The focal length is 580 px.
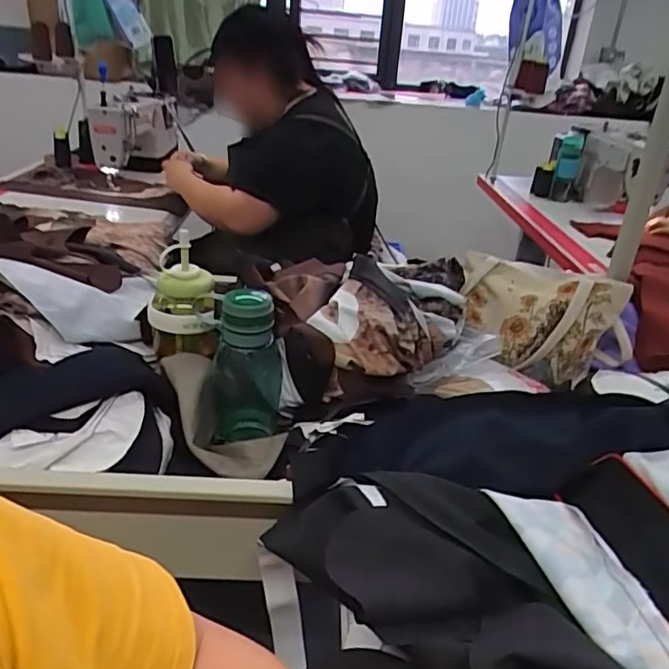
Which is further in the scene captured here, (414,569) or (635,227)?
(635,227)

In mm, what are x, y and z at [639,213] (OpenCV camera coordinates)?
(575, -228, 1086)

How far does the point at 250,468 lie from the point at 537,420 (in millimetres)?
338

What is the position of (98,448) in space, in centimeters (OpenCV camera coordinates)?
(-26.4, 12.7, 64.4)

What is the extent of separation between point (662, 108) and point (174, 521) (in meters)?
1.078

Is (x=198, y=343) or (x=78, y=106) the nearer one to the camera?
(x=198, y=343)

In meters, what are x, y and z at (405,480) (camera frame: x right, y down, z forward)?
(0.067, 0.138, 0.544)

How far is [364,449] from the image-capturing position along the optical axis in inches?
22.99

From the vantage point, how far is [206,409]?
0.789m

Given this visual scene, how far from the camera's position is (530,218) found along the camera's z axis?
1.752 m

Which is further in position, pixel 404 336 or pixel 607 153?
pixel 607 153

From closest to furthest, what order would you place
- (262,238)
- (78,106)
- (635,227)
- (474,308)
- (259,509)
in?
(259,509), (474,308), (635,227), (262,238), (78,106)

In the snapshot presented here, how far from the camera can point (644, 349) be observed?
101.6cm

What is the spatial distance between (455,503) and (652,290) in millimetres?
760

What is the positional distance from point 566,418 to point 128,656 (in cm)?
45.6

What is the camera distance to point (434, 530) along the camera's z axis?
1.648 feet

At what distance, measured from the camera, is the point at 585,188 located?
6.200 feet

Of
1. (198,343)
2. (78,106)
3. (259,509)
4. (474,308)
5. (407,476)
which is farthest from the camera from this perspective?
(78,106)

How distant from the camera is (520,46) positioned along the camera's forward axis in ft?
7.322

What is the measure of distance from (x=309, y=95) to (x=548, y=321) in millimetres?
795

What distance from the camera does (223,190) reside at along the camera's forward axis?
4.150ft

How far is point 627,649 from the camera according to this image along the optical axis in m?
0.408

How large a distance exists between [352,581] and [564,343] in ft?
2.021
